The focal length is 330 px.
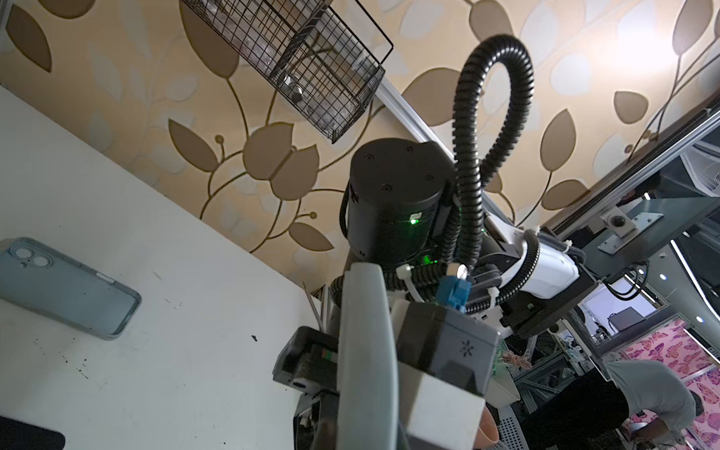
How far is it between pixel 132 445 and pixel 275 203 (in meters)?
0.47

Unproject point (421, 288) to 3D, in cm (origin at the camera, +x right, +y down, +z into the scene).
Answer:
(3.1, 3.0, 16.3)

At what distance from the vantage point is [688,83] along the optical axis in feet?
2.06

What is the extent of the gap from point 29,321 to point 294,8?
513 millimetres

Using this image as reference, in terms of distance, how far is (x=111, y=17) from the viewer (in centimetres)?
55.5

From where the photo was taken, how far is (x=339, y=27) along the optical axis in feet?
1.76

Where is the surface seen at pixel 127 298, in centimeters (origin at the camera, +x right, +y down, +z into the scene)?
(-31.8, 9.5, 43.9)

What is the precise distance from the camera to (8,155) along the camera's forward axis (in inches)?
18.07

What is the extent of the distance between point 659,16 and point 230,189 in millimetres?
828

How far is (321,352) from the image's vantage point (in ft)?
0.60

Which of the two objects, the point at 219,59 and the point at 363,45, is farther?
the point at 219,59

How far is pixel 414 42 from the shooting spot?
578 mm

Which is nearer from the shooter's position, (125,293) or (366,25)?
(125,293)

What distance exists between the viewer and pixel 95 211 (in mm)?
497

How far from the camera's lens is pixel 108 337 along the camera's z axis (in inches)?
15.33

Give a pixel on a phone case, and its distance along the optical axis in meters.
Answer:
(366, 388), 0.065 meters

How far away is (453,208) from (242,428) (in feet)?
1.38

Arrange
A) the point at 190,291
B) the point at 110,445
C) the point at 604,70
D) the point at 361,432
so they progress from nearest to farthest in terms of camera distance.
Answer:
the point at 361,432, the point at 110,445, the point at 190,291, the point at 604,70
